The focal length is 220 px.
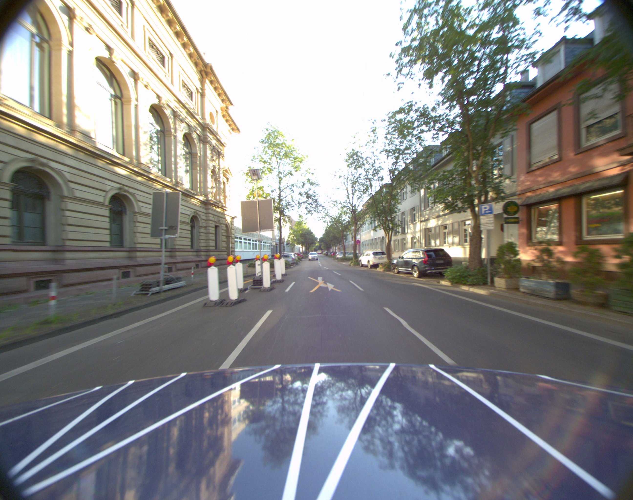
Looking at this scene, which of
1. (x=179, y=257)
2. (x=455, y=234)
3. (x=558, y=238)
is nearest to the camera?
(x=558, y=238)

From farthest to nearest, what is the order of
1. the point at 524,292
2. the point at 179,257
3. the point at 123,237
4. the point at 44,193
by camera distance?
the point at 179,257 → the point at 123,237 → the point at 44,193 → the point at 524,292

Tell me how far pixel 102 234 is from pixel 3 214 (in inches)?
119

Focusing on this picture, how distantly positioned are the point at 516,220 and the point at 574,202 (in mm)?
2323

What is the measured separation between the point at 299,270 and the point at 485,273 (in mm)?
14135

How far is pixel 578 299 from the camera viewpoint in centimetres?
560

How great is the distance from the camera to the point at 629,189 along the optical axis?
7.24 m

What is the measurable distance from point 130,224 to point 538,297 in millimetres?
16701

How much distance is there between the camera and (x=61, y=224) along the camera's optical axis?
26.1 feet

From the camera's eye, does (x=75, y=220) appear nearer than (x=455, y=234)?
Yes

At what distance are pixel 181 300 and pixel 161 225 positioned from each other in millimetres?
3317

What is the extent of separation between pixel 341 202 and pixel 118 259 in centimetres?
2056

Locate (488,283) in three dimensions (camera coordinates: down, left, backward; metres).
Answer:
(1.26, -6.89, -8.99)

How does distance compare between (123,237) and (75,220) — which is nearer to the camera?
(75,220)

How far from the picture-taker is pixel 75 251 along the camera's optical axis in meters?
8.27

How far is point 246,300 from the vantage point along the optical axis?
321 inches

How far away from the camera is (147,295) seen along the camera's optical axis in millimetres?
8203

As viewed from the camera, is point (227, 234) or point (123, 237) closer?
point (123, 237)

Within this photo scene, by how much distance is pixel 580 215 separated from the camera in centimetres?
870

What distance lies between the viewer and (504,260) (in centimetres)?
800

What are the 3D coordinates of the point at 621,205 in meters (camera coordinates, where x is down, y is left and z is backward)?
(-1.59, -10.23, -7.47)

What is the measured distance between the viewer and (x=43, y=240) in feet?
25.6

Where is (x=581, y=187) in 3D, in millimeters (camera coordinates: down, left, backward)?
(-2454, -10029, -8457)
